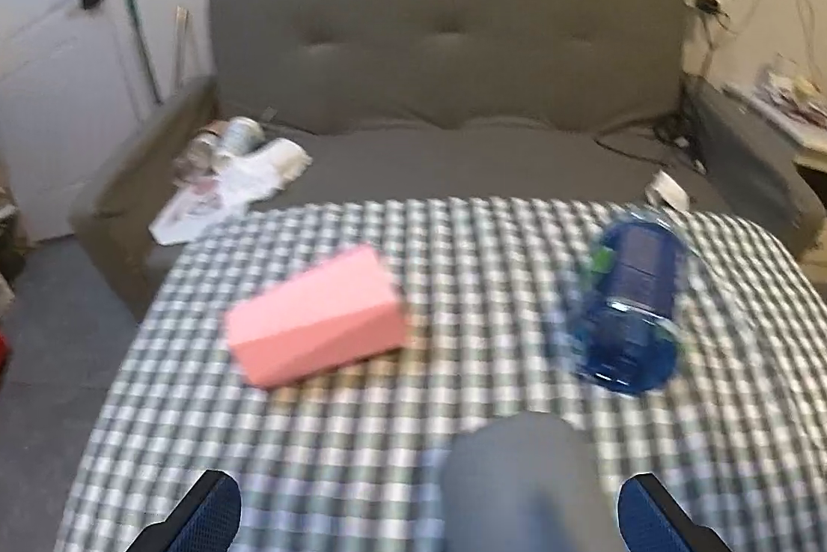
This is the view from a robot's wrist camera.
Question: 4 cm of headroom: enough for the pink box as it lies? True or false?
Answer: false

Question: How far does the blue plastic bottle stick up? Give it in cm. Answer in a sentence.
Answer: It's 6.5 cm tall.

